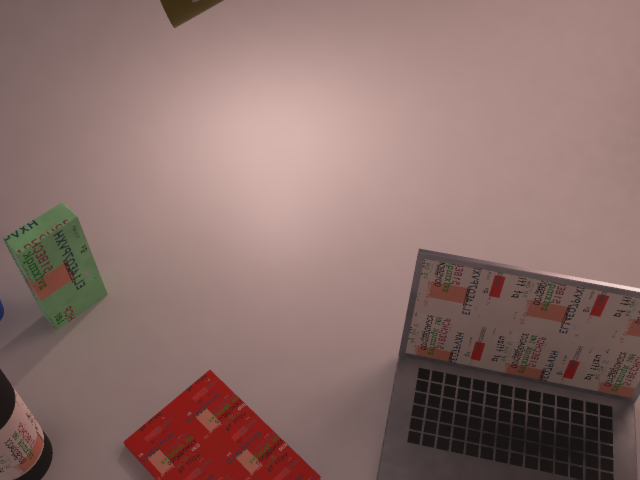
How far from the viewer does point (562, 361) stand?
0.985 meters

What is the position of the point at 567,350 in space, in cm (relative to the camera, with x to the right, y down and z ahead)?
(32.4, 14.4, 97.0)

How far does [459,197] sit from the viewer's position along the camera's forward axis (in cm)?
124.6

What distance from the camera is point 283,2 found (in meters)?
1.577

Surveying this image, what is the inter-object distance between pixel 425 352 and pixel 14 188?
0.736 meters

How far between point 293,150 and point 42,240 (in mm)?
499

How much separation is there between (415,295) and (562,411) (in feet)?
0.847

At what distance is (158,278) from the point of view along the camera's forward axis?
113.8 cm

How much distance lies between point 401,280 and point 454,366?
16.7 cm

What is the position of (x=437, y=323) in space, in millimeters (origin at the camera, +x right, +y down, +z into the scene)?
(157, 111, 989)

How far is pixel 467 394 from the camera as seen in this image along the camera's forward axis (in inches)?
39.78

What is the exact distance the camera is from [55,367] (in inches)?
41.05

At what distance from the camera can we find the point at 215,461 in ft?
3.119

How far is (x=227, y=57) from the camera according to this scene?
1464 mm

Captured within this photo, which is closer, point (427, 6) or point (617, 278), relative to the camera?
point (617, 278)

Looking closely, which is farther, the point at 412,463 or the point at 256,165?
the point at 256,165

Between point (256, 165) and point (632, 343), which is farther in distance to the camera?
point (256, 165)
